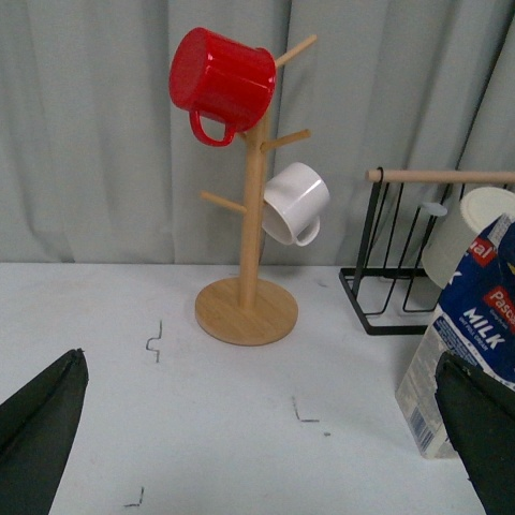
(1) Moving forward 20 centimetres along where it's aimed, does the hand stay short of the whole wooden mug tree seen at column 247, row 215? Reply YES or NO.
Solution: YES
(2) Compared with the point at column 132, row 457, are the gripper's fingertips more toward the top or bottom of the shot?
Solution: top
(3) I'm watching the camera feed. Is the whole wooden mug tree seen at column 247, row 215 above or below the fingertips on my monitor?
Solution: above
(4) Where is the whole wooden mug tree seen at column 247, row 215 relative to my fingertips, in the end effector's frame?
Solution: right by 2.6 centimetres, down by 11.2 centimetres, forward by 33.9 centimetres
